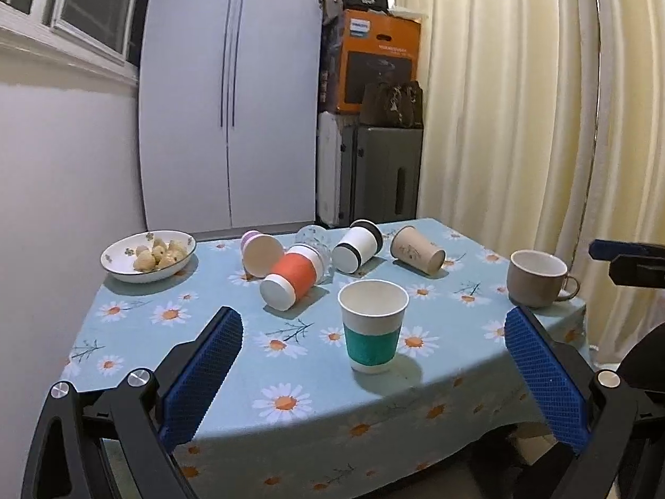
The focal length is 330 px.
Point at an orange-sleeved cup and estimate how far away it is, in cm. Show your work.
Position in the image: (301, 267)
Edges: (277, 262), (306, 291)
Span in pixels = √((306 - 277)² + (291 - 262)²) = 41 px
True span ≈ 6.1 cm
Distance from the camera = focal length × true span / span in pixels = 330 × 6.1 / 41 = 49.1 cm
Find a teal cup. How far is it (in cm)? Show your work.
Position in the image: (372, 305)
Edges: (344, 326), (401, 326)
Span in pixels = 401 - 344 = 57 px
True span ≈ 5.9 cm
Distance from the camera = focal length × true span / span in pixels = 330 × 5.9 / 57 = 34.2 cm
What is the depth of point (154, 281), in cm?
47.6
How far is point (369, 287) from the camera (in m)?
0.374
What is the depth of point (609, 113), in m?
0.791
